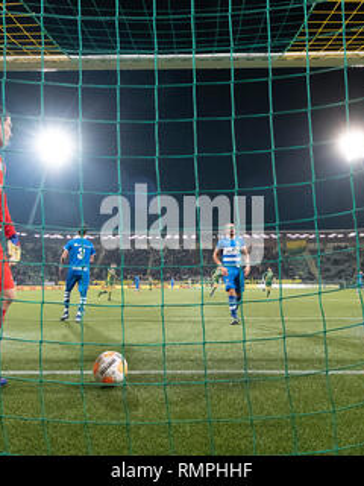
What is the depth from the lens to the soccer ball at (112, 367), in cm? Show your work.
Edges: (92, 367), (127, 367)
Physical span across the line of sight ≈ 29.3 cm
Span in the image = 127 - 92 = 35 px
Focal length ≈ 380 px
Distance = focal length · physical span / span in the image = 380 · 29.3 / 35 = 318.1 cm
